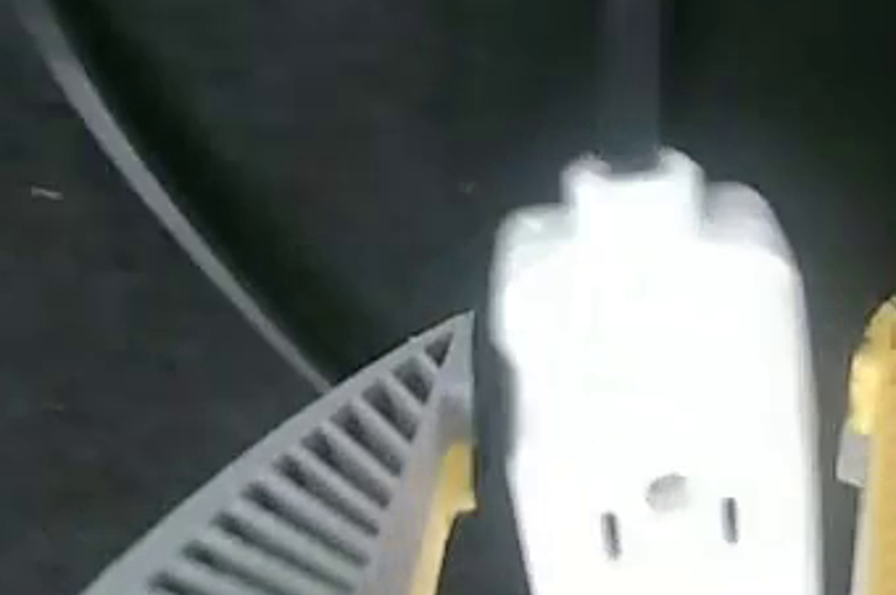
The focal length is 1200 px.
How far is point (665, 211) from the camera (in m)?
0.10
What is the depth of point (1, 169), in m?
0.12
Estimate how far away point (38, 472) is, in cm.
13.6
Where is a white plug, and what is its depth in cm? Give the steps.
Pixel: (646, 296)
Opposite edges: (513, 426), (811, 391)
Span in the image = √((811 - 513)² + (426 - 391)²) = 300 px
Physical span ≈ 2.7 cm
Depth = focal length × physical span / span in the image = 1200 × 2.7 / 300 = 10.8 cm
